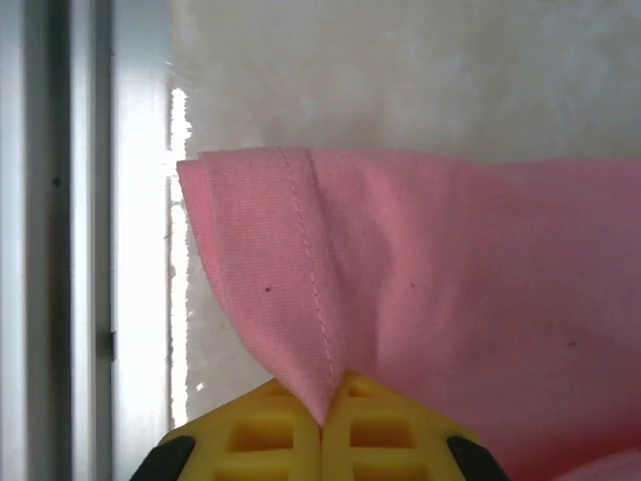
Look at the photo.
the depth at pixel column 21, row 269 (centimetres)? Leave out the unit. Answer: 12.7
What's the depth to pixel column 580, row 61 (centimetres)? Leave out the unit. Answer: 12.6
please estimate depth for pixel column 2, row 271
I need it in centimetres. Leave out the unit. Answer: 12.6
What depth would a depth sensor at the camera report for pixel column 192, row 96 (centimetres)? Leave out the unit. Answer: 12.6
